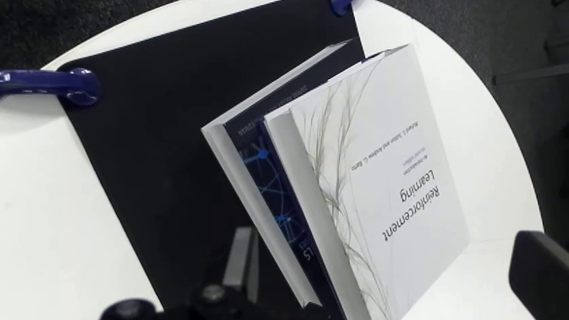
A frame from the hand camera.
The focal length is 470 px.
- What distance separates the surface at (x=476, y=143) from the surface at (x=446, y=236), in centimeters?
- 34.6 centimeters.
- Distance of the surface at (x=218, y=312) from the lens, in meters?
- 0.106 meters.
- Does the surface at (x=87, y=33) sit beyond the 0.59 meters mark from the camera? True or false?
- True.
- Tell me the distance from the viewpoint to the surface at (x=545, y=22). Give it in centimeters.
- 268.1 centimeters.
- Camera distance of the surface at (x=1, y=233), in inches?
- 13.8 inches.
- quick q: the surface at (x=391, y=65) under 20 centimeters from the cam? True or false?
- False.
